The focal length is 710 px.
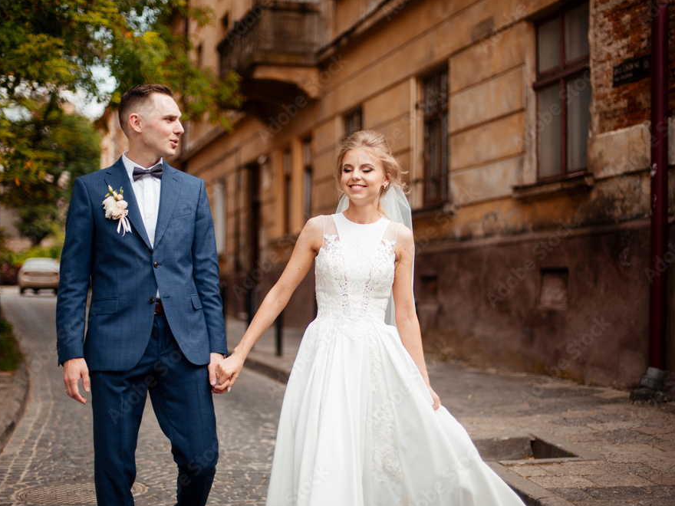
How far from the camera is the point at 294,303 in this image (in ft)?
54.2

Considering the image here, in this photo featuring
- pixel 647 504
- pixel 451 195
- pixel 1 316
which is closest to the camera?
pixel 647 504

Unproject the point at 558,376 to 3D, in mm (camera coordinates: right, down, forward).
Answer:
(2652, 1475, 8463)

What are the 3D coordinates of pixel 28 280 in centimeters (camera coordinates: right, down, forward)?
(-1236, 109, 2858)

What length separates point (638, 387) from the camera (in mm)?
7016

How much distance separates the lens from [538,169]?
9183mm

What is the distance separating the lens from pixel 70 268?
2936mm

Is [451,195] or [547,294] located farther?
[451,195]

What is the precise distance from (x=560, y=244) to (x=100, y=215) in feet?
21.7

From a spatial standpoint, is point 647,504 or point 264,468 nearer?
point 647,504

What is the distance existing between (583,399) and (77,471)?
15.7 ft

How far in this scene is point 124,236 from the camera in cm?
301

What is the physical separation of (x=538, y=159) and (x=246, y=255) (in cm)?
1243

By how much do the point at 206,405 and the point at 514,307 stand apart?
685 centimetres

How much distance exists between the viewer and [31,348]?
39.0 ft

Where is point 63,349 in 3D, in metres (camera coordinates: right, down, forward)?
(-1.12, 0.39, 2.91)

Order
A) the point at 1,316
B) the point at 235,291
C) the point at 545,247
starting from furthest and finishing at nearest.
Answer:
the point at 235,291, the point at 1,316, the point at 545,247

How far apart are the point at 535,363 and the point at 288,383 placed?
6.27 m

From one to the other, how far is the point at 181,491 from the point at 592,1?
7265 mm

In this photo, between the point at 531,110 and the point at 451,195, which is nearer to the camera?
the point at 531,110

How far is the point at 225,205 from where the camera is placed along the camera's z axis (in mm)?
22506

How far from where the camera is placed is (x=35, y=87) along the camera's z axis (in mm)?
7826

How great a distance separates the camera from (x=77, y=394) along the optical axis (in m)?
2.89
